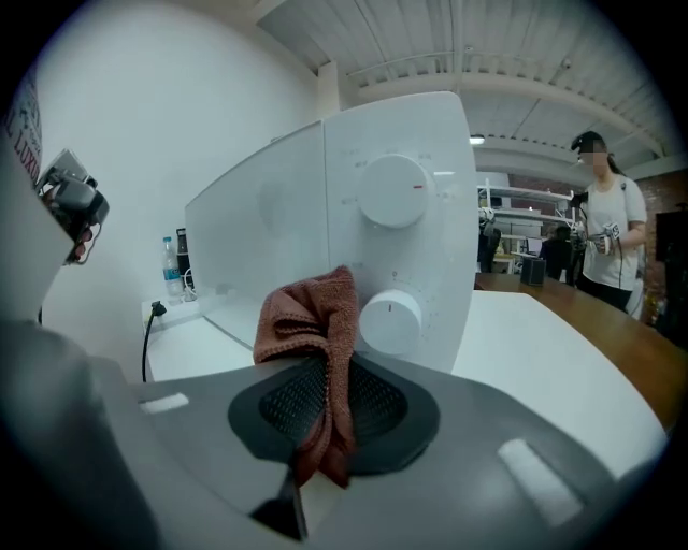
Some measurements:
Operator: Which is closest to the camera between the surface at <221, 168> and the red cloth at <313, 322>? Reply in plain English.
Robot: The red cloth at <313, 322> is nearer.
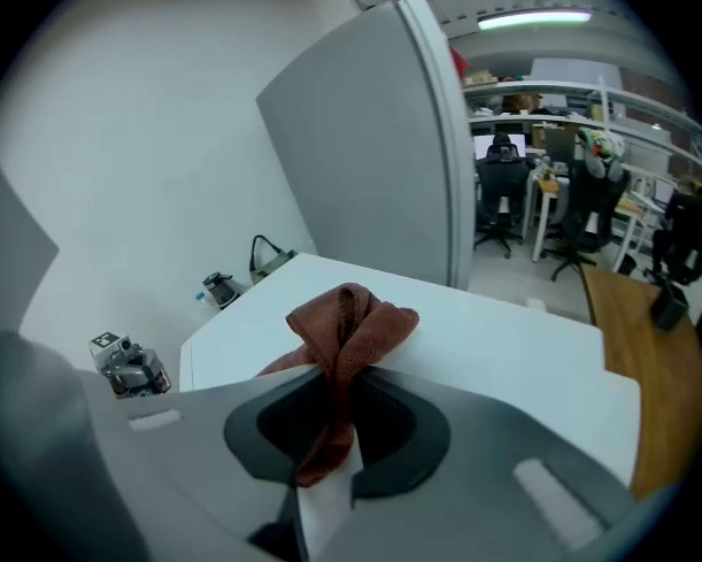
Operator: Which is closest to the camera between the surface at <442, 161> and the surface at <492, 238>? Reply in plain English.
Robot: The surface at <442, 161> is nearer.
